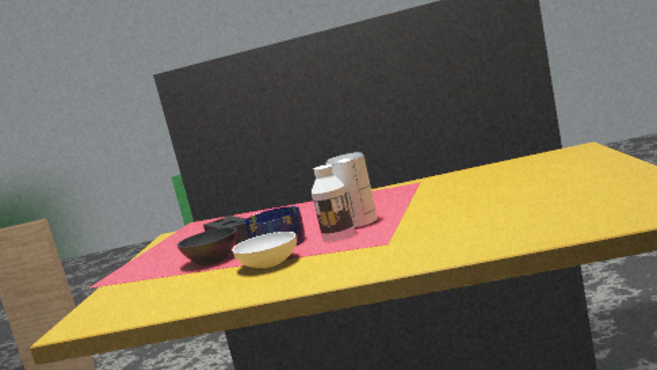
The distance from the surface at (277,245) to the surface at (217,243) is 0.149 m.
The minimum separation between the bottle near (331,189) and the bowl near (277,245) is 0.057 m.
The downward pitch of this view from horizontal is 10 degrees.
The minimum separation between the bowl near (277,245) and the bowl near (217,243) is 0.047 m.
